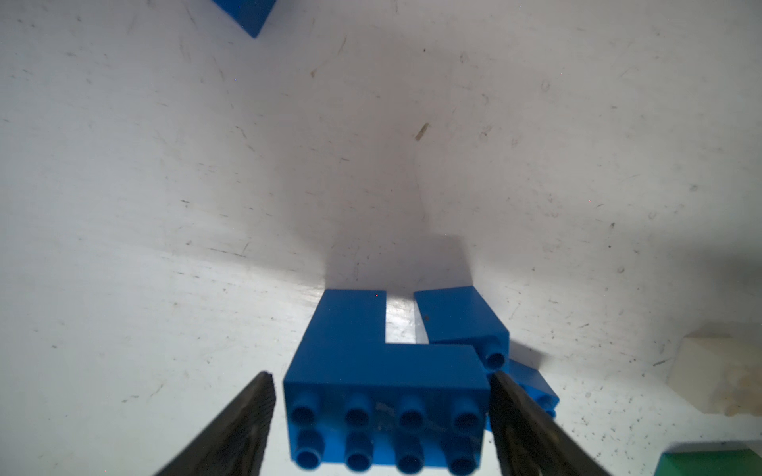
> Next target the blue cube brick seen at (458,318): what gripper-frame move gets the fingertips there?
right: 3.3 centimeters; up: 0.7 centimeters; forward: 2.3 centimeters
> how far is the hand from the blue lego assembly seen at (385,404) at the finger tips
approx. 1.6 centimeters
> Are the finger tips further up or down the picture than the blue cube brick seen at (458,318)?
down
